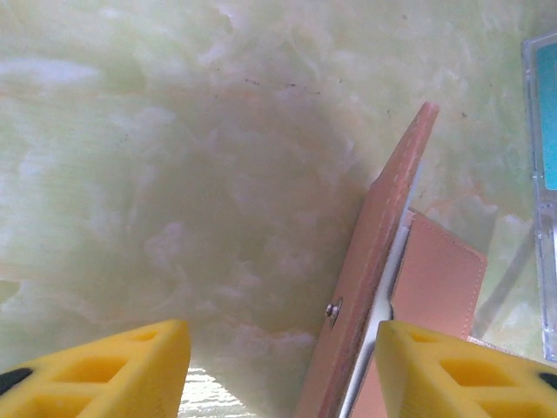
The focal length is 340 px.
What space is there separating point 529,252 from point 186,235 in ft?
0.678

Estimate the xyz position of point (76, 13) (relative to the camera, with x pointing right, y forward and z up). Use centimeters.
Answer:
(-6.1, 10.2, 5.9)

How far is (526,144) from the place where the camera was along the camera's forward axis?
0.676 ft

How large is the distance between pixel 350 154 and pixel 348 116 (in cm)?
1.6

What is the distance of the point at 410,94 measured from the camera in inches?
6.41

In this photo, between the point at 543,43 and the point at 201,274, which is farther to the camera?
the point at 543,43

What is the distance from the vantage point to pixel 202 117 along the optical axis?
0.119 m

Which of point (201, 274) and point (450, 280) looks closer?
point (201, 274)

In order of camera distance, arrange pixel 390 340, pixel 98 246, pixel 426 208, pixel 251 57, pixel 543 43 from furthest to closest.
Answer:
pixel 543 43
pixel 426 208
pixel 251 57
pixel 98 246
pixel 390 340

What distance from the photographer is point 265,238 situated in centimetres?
13.0

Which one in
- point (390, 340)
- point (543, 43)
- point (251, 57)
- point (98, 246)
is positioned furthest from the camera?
point (543, 43)

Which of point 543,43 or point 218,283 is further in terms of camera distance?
point 543,43

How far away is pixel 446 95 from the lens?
0.571 feet

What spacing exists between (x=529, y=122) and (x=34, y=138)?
0.820ft

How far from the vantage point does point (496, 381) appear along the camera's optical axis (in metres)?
0.065

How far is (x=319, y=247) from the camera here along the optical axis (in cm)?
14.1

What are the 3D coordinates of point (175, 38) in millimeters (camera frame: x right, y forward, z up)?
(-35, 115, 57)

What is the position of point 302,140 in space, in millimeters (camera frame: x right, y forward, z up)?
(10, 137, 27)

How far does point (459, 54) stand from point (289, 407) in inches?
7.45

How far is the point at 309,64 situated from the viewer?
138mm

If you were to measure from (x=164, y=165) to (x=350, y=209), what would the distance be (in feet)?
0.256

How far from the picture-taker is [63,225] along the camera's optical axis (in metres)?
0.101
